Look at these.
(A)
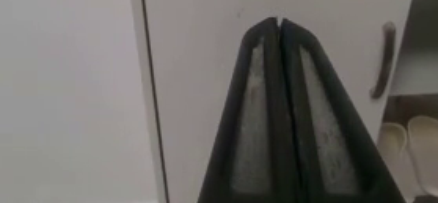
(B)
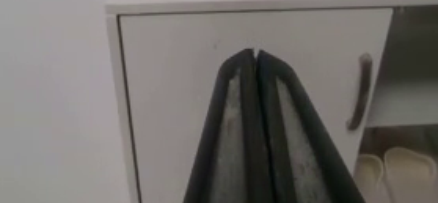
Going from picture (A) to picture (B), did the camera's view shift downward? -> no
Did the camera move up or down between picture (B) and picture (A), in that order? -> down
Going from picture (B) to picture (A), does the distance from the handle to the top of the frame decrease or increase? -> decrease
